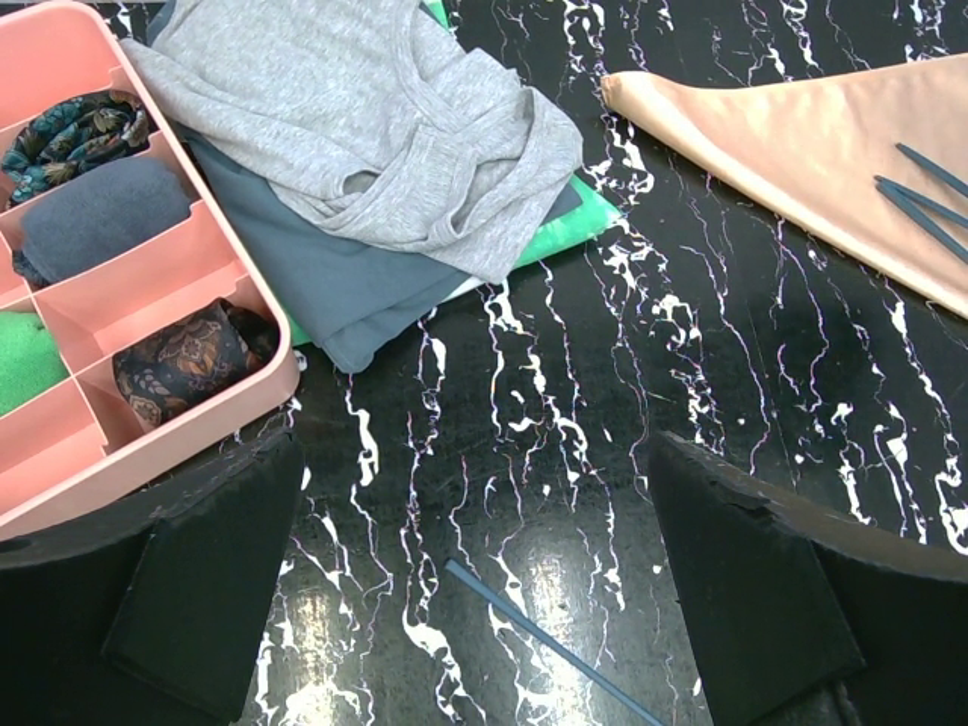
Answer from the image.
- How much is the width of the grey cloth located at column 129, row 200?
[A] 3 centimeters
[B] 10 centimeters
[C] 7 centimeters
[D] 5 centimeters
- [D]
- What would a ruler say the grey cloth located at column 129, row 200 is, lengthwise?
[A] 10 centimeters
[B] 5 centimeters
- [A]
- Can you tell how far the green cloth located at column 32, row 366 is from the camera?
[A] 32 centimeters
[B] 148 centimeters
[C] 69 centimeters
[D] 15 centimeters
- [A]
